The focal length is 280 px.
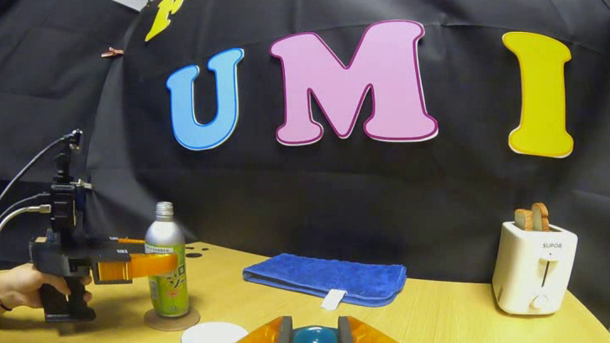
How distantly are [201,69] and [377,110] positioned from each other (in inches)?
23.87

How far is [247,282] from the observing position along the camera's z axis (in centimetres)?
55.0

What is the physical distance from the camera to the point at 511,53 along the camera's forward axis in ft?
1.183

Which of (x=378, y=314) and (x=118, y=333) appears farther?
(x=378, y=314)

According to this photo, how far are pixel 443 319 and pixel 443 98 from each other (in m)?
0.456

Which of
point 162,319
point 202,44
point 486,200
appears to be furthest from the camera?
point 202,44

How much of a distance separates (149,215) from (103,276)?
80.8cm

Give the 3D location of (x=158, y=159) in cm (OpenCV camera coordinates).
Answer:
(-55.7, -6.8, 92.2)

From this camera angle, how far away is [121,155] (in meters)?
1.005

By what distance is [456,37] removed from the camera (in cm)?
42.3

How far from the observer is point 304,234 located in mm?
668

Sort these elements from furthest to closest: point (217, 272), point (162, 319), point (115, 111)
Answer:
point (115, 111), point (217, 272), point (162, 319)

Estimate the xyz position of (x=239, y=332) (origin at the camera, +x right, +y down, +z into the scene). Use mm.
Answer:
(-81, 215, 263)

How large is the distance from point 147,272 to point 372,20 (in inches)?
27.11

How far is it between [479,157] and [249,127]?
1.837 ft

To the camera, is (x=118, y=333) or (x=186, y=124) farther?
(x=186, y=124)

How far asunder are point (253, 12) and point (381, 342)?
2.972ft

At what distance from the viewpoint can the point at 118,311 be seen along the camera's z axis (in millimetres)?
328

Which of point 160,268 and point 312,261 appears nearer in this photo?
point 160,268

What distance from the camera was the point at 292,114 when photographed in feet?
2.097

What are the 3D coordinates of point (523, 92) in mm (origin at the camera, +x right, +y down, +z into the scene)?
(400, -186, 362)

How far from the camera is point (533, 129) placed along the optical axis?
0.361 meters

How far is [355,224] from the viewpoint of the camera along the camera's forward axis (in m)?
0.599
